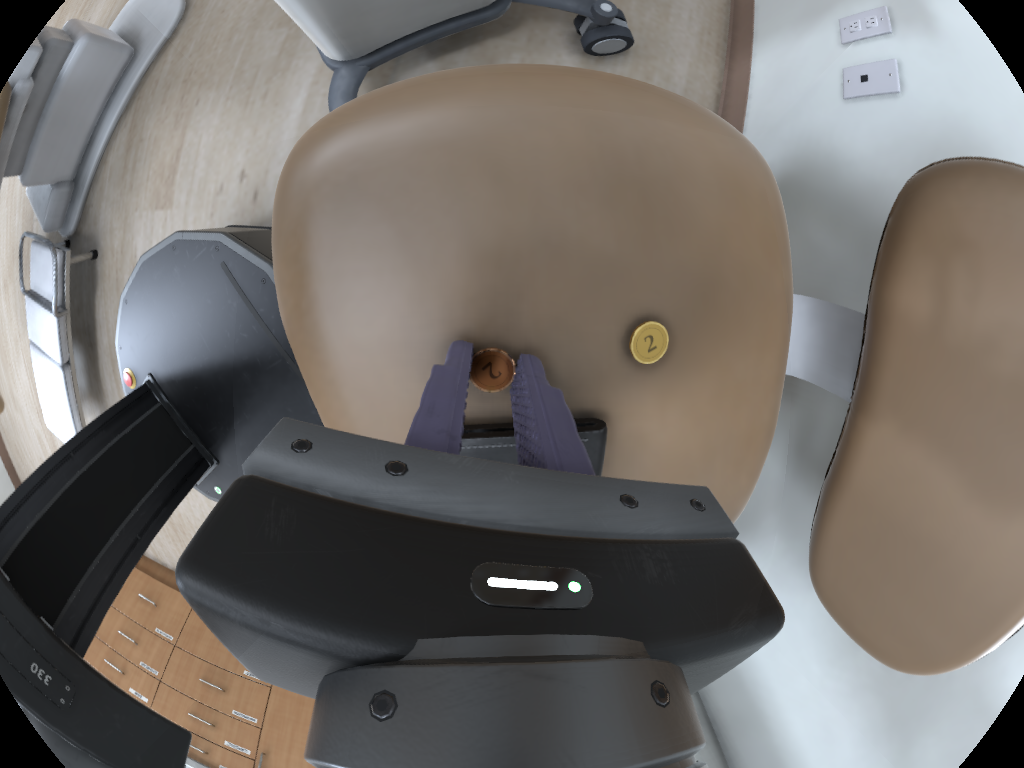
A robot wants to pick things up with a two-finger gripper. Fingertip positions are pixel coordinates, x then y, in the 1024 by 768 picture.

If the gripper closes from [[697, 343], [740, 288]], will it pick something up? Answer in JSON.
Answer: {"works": false, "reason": "misses"}

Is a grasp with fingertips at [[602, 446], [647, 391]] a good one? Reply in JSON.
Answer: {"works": false, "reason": "misses"}

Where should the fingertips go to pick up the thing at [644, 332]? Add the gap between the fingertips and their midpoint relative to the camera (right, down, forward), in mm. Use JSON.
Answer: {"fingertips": [[621, 370], [668, 307]], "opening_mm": 46, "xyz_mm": [75, -25, 190]}

